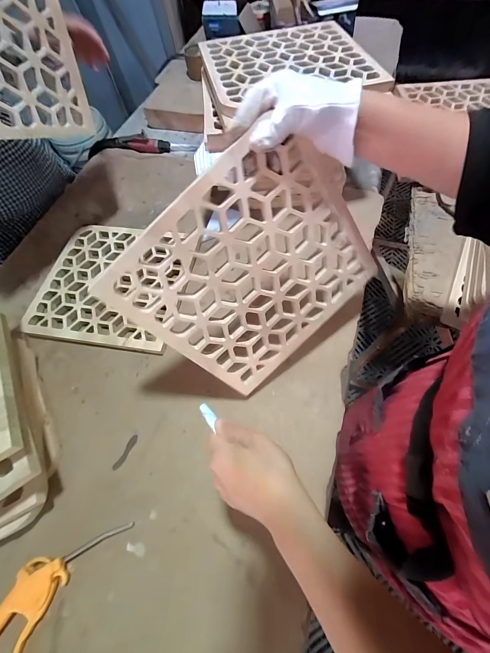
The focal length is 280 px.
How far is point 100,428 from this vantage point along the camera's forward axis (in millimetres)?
494

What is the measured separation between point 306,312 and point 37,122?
529mm

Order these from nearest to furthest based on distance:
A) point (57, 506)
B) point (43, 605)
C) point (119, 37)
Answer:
1. point (43, 605)
2. point (57, 506)
3. point (119, 37)

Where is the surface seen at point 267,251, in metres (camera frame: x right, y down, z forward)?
(0.032, -0.102, 0.368)

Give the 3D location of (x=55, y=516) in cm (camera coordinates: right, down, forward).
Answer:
(-27.6, 27.8, 44.9)

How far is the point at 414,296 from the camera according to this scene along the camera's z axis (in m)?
0.556

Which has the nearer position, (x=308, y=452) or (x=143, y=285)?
(x=143, y=285)

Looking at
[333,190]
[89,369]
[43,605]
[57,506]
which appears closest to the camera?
[333,190]

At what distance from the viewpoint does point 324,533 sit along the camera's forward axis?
0.233 meters

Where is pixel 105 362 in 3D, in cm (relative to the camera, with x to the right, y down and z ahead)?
(-25.7, 6.3, 55.0)

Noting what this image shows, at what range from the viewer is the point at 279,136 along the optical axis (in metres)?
0.277

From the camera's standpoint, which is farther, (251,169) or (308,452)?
(308,452)

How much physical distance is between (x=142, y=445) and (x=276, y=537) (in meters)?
0.300

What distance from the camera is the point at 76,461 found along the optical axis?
0.478m

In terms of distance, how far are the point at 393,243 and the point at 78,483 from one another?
5.302 feet

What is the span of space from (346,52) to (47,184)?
731 millimetres

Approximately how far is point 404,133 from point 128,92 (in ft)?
7.290

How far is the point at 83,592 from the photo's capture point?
40.6 centimetres

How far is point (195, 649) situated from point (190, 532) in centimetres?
11.2

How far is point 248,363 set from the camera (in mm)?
441

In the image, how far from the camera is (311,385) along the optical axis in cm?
48.1

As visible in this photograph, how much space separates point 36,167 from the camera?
2.217ft
